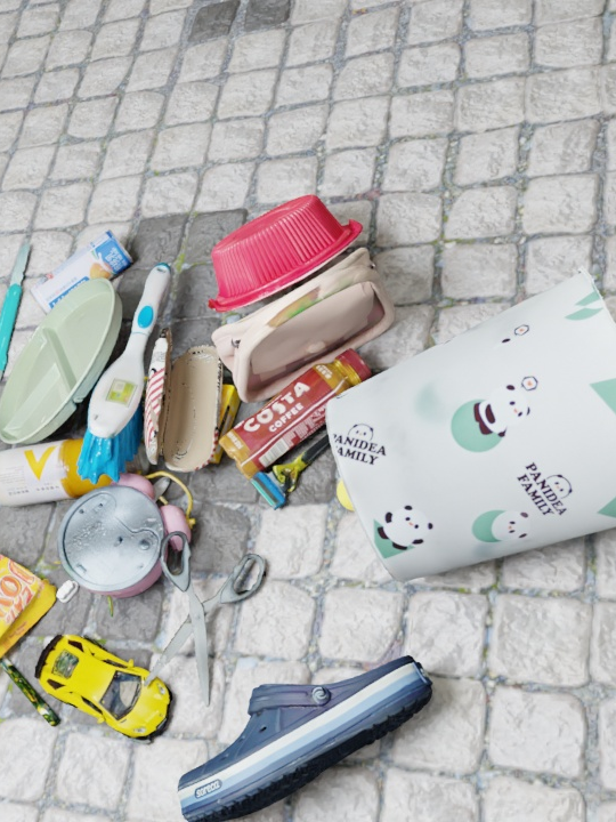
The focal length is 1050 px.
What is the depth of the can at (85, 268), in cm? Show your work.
Opposite edges: (39, 304), (122, 245)
Physical size: about 13.3 cm
Size in pixels = sqrt((122 - 39)^2 + (304 - 245)^2) = 102 px
Depth = focal length * physical size / size in pixels = 1050 * 13.3 / 102 = 136.9 cm
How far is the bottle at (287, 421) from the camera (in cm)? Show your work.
Opposite edges: (233, 460), (362, 359)
Physical size: about 17.6 cm
Size in pixels = sqrt((362 - 233)^2 + (460 - 359)^2) = 164 px
Depth = focal length * physical size / size in pixels = 1050 * 17.6 / 164 = 112.7 cm
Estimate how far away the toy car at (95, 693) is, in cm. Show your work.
Opposite edges: (41, 651), (167, 718)
Physical size: about 14.5 cm
Size in pixels = sqrt((167 - 41)^2 + (718 - 651)^2) = 143 px
Depth = focal length * physical size / size in pixels = 1050 * 14.5 / 143 = 106.5 cm
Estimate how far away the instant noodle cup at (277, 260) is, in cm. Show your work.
Opposite edges: (209, 306), (360, 223)
Physical size: about 19.5 cm
Size in pixels = sqrt((360 - 209)^2 + (306 - 223)^2) = 172 px
Depth = focal length * physical size / size in pixels = 1050 * 19.5 / 172 = 119.0 cm
